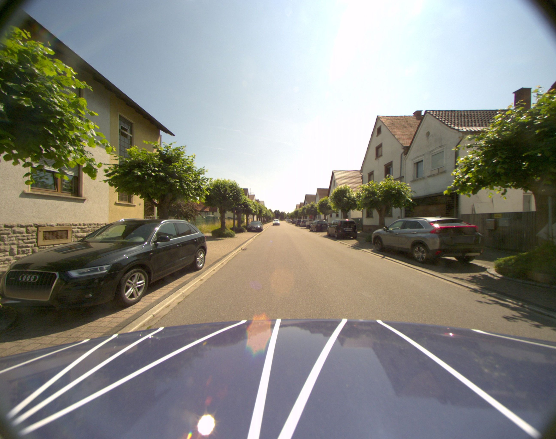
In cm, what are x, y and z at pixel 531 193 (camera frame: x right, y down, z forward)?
(665, -75, 515)

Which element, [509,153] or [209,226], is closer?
[509,153]

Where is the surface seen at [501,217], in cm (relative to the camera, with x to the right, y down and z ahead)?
(1030, -18, 903)

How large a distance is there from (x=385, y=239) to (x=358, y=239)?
704 centimetres

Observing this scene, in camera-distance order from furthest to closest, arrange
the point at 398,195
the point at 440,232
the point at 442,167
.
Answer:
the point at 442,167 → the point at 398,195 → the point at 440,232

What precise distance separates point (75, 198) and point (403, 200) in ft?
51.4

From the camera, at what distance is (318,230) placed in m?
24.6

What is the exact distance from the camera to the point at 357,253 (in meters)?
9.95

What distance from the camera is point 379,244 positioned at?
9.56 m

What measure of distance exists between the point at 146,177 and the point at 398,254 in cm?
1110

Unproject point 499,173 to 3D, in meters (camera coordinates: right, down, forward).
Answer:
(5.27, -1.16, 4.66)

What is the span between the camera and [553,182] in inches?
174

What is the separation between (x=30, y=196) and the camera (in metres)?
6.32

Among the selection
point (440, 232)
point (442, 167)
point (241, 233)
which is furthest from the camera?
point (241, 233)

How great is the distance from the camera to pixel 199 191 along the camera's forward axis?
9.08m

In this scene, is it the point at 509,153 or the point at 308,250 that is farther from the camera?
the point at 308,250

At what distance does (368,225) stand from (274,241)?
12960 millimetres

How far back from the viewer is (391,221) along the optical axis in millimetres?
17613

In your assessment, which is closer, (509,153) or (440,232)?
(509,153)

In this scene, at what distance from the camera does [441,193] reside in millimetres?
12296

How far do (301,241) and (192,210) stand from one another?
9.34 m

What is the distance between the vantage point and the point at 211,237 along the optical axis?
1674 centimetres

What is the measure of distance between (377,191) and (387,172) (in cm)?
740
